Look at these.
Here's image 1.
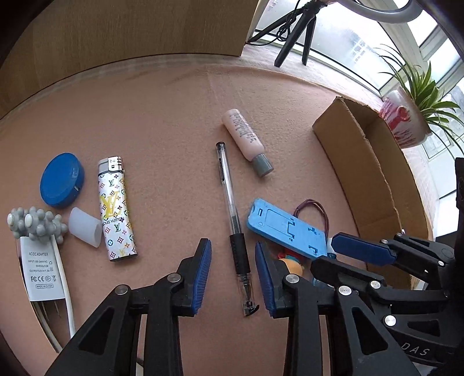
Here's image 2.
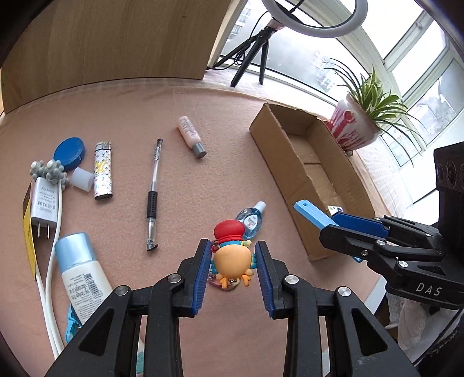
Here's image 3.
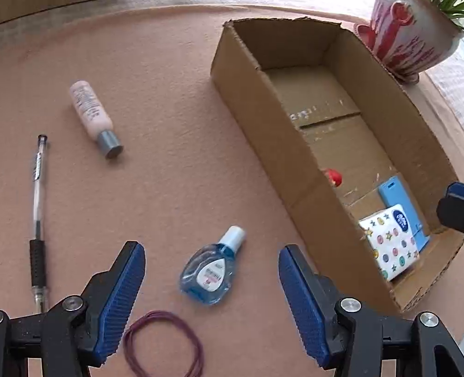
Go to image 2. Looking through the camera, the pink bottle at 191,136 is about 23 cm away.
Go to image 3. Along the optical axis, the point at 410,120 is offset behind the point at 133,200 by 6 cm.
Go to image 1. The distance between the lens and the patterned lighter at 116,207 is 11 cm.
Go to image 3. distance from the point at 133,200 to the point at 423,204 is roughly 29 cm
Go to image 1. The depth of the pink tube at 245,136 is 15 cm.
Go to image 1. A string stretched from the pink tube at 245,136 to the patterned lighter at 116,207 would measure 12 cm.
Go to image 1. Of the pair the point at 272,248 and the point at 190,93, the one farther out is the point at 190,93.
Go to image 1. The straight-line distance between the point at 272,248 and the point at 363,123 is 29 cm.
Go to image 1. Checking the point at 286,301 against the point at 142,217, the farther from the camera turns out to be the point at 142,217.
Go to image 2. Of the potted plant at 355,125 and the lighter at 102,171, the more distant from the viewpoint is the potted plant.
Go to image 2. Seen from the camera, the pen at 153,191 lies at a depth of 18 cm.
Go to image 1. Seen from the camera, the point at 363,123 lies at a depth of 24 cm.
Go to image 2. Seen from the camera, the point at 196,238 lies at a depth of 19 cm.
